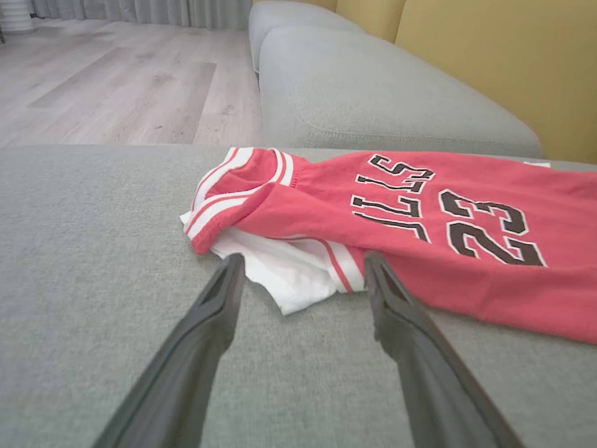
### how about point (541, 68), is it farther than 40 centimetres from the camera
Yes.

### how about point (150, 136), is it farther than 210 centimetres from the camera
No.

### how about point (127, 280), is it farther than 40 centimetres from the camera
No.

### how about point (171, 384), is it farther than 10 centimetres from the camera
No.

### how about point (338, 419), is it farther than 28 centimetres from the camera
No.

